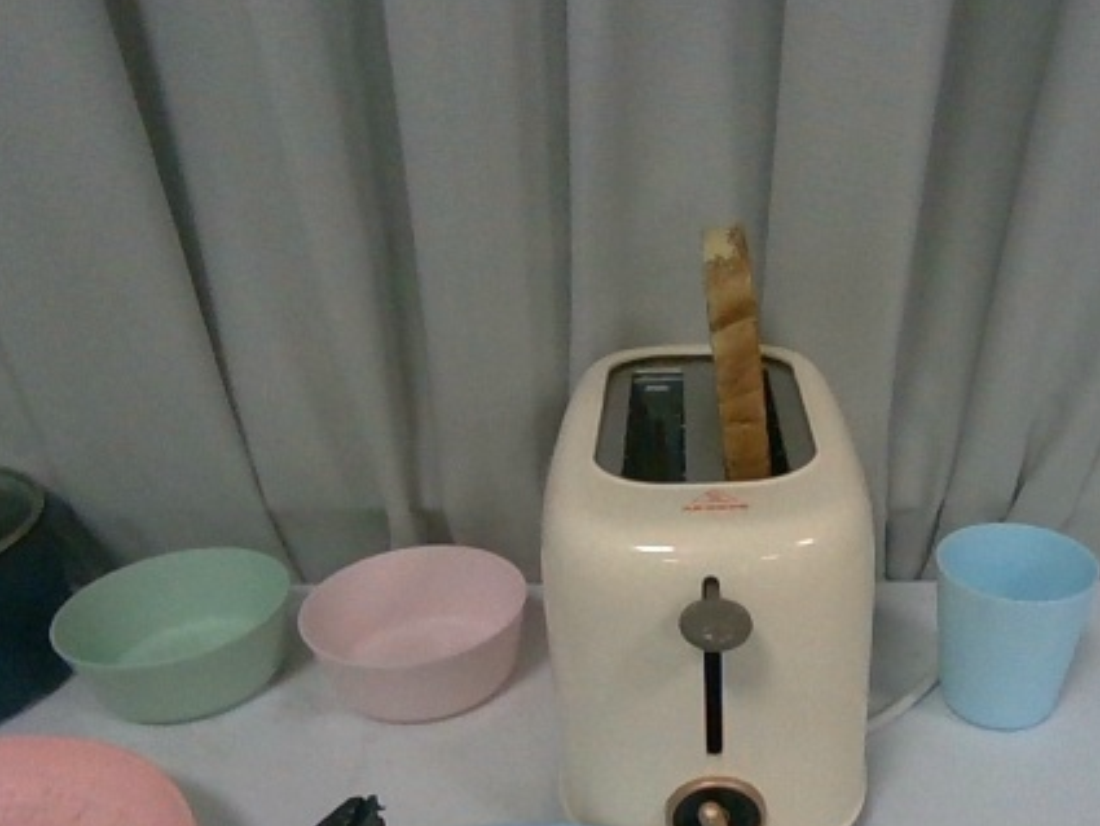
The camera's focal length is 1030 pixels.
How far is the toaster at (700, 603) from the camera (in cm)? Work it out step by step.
Actual size ≈ 12.3 cm
Endpoints: (544, 603), (870, 603)
Size in the image = 870 - 544 = 326 px
Depth = focal length * actual size / size in the image = 1030 * 12.3 / 326 = 38.9 cm
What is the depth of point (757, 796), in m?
0.404
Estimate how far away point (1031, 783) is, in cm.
48.2
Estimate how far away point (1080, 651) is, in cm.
57.0
